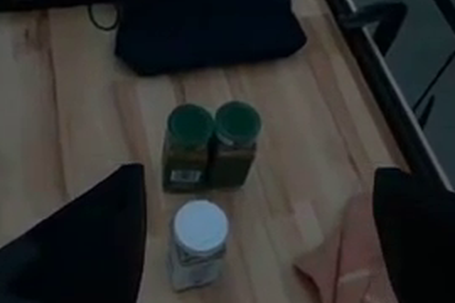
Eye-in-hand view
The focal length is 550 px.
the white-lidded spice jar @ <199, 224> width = 4.3cm.
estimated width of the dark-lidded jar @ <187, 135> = 4.1cm.
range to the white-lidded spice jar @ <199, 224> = 45.7cm.
